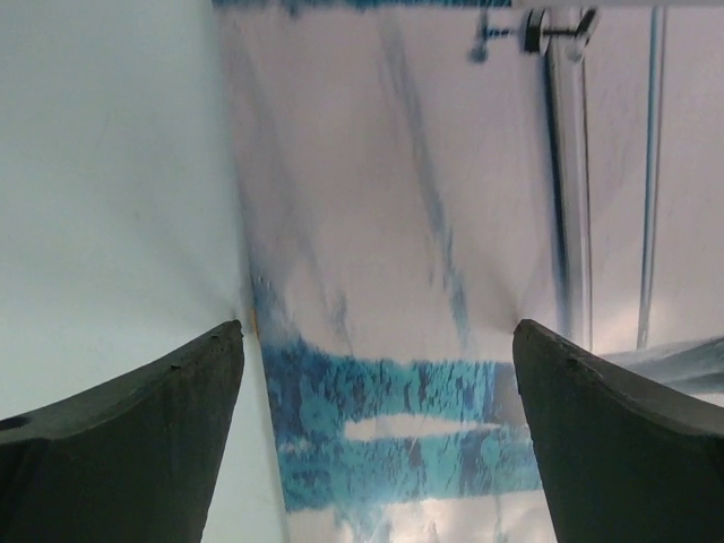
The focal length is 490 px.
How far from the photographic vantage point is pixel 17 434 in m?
0.068

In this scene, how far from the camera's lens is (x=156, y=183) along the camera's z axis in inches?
5.18

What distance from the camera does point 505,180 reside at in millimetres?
136

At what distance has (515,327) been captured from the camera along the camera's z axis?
0.512 ft

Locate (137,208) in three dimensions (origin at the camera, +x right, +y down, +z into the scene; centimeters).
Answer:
(-6.1, -1.7, 13.4)

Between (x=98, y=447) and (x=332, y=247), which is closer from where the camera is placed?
(x=98, y=447)

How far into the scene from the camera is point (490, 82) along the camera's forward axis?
124mm

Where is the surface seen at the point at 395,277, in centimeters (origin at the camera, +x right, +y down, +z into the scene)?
(1.0, 0.2, 14.7)

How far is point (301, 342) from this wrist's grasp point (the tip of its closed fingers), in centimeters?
2.4

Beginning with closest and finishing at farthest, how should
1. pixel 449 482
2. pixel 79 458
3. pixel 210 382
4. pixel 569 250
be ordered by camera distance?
1. pixel 79 458
2. pixel 210 382
3. pixel 569 250
4. pixel 449 482

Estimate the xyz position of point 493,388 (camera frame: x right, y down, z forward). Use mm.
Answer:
(46, 40, 166)

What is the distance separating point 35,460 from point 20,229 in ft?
0.317

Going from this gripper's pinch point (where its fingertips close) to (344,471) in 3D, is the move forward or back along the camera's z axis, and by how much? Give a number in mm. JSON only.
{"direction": "forward", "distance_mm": 30}

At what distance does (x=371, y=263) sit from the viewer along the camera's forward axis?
0.144m

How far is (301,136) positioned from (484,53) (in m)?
0.051

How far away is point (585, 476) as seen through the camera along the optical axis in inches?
3.76

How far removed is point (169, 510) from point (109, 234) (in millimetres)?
76

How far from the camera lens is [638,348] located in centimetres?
16.2

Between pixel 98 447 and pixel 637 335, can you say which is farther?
pixel 637 335

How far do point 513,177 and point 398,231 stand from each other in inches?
1.40

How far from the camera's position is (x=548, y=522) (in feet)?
0.645

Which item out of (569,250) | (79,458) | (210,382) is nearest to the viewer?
(79,458)

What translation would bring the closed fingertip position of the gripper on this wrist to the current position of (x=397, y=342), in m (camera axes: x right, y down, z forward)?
(0.007, 0.003, 0.008)

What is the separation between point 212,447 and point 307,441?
0.054 metres

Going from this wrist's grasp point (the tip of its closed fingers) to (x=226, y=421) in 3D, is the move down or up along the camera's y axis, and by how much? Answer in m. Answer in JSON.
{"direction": "down", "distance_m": 0.022}

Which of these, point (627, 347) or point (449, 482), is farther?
point (449, 482)

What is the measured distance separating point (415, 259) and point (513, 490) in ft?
0.355
